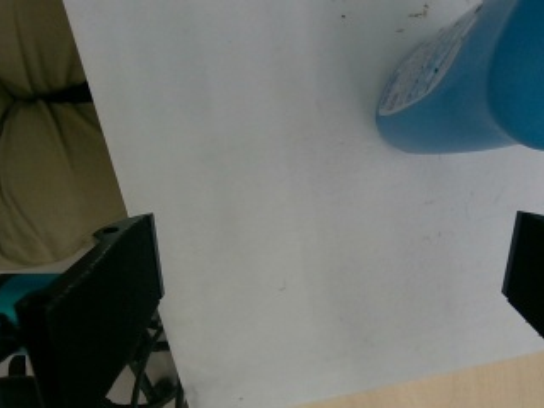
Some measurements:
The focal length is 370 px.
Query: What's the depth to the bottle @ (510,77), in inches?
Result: 4.2 inches.
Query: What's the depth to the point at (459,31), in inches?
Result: 6.1 inches.
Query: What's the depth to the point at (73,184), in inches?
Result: 16.0 inches.
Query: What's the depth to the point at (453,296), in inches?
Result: 11.2 inches.
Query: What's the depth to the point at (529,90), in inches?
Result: 4.2 inches.
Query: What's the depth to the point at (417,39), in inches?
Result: 10.0 inches.
